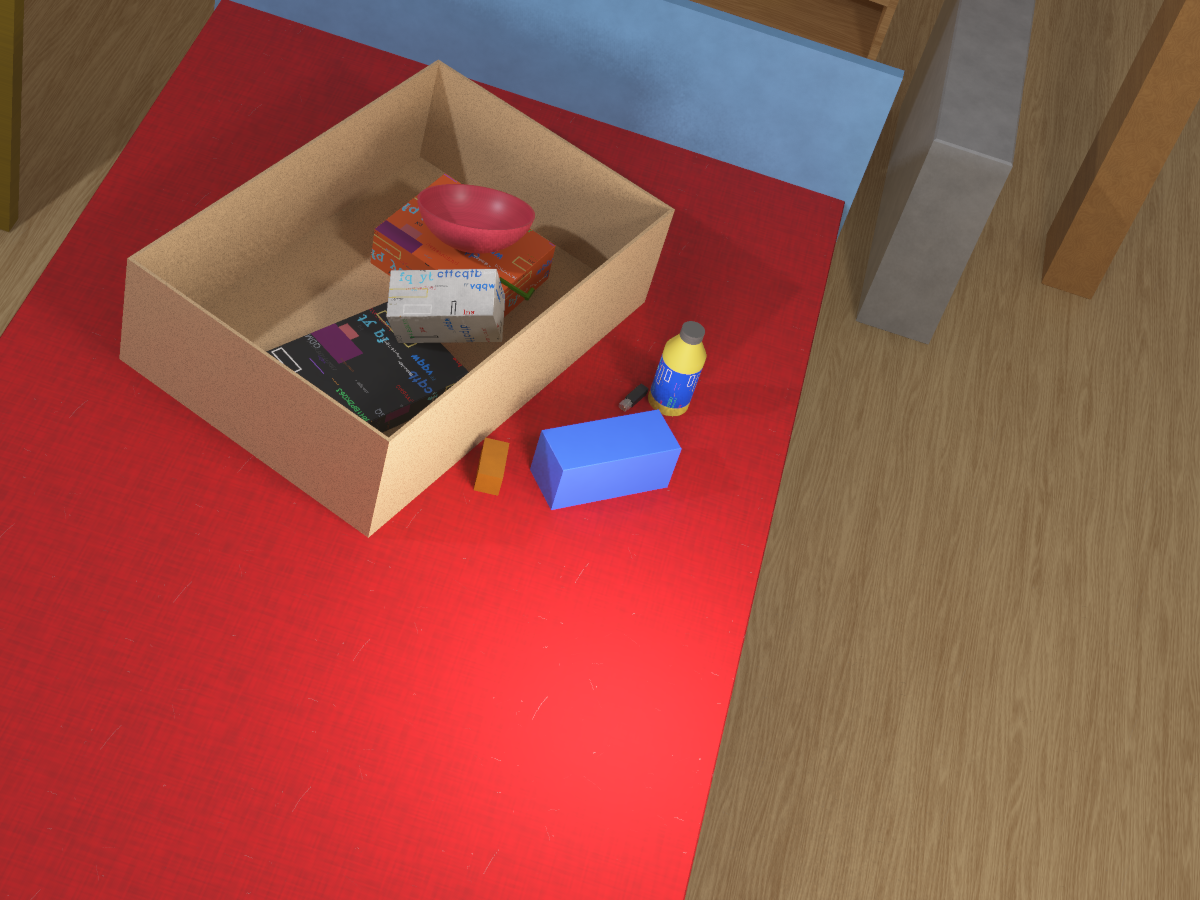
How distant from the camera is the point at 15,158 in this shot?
3685 mm

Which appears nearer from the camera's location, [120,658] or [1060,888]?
[120,658]

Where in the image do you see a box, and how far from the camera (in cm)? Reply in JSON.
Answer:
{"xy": [446, 305], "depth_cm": 259.0}

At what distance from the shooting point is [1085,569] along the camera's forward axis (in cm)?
381.8

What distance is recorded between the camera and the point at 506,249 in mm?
2767

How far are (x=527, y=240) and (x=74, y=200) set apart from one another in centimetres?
141.9

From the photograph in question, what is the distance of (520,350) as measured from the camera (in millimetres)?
2557

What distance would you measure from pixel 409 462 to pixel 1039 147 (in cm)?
263.1

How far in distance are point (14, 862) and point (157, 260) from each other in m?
0.77

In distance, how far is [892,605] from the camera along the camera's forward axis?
3.65 m

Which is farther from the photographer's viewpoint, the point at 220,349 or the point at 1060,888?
the point at 1060,888

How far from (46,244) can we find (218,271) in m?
1.25

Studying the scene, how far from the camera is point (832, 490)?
381.1cm

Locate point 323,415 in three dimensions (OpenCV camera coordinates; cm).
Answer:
(-31.8, -4.0, 240.5)

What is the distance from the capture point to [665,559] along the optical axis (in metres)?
2.56

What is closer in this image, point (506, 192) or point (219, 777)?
point (219, 777)

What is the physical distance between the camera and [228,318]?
2.67m

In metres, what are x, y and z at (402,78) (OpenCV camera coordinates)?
(-0.292, -0.548, 3.086)
